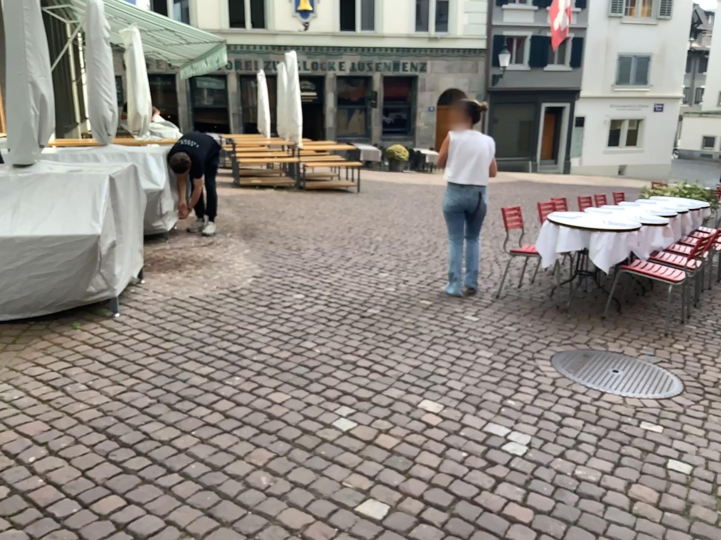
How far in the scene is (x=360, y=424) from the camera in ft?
9.08

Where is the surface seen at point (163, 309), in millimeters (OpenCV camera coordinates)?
(-1307, 268, 4145)

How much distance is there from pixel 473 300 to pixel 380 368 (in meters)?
1.73

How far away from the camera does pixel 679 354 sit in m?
4.09

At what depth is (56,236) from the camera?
351cm

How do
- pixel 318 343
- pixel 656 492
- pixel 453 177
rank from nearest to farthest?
pixel 656 492 → pixel 318 343 → pixel 453 177

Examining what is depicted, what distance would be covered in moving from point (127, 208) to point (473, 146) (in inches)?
103

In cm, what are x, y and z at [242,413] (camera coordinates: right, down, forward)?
(-52, 66, 279)

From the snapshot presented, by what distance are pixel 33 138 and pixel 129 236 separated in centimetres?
87

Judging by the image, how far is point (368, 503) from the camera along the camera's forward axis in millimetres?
2188

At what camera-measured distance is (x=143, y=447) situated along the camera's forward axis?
245 cm

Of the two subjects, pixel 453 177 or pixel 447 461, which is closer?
pixel 447 461

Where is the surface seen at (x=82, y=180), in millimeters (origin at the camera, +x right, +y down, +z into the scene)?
(-1793, -594, 3986)

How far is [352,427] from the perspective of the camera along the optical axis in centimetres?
273

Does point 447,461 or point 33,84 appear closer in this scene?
point 447,461

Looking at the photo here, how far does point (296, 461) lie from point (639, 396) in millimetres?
1993

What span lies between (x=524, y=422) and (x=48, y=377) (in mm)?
2364

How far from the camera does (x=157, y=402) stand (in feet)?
9.30

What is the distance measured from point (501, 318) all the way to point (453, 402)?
1.62m

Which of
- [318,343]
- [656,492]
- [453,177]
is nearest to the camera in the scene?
[656,492]

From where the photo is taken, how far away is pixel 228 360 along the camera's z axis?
3365 mm

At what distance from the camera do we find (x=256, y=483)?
2254 millimetres
